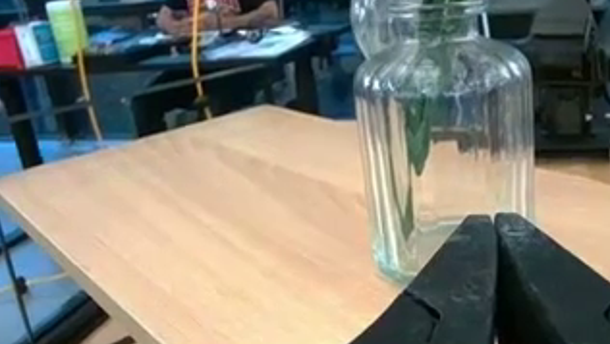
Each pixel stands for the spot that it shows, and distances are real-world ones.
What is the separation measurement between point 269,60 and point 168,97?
923mm

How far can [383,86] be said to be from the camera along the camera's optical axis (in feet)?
0.692

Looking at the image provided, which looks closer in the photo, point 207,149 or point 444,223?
point 444,223

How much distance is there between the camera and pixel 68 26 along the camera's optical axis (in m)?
2.310

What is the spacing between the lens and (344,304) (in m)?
0.220

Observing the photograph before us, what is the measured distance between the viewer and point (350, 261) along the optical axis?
24.8 cm

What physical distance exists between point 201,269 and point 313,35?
2.144 meters

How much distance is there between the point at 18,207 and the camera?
36.9 cm

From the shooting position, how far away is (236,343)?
21.1 cm

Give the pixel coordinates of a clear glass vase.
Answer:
(446, 143)

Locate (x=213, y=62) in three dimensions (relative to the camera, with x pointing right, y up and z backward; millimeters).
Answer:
(-283, 352, -2071)

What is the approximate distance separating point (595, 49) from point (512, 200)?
553mm

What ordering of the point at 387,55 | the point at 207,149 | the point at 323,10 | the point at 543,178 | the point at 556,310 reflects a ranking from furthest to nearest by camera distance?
the point at 323,10, the point at 207,149, the point at 543,178, the point at 387,55, the point at 556,310

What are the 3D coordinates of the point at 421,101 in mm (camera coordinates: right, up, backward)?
(39, 23, -203)

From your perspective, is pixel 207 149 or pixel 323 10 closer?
pixel 207 149

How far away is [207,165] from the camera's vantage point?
390mm

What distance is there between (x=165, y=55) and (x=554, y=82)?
69.90 inches

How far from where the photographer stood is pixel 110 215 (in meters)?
0.335
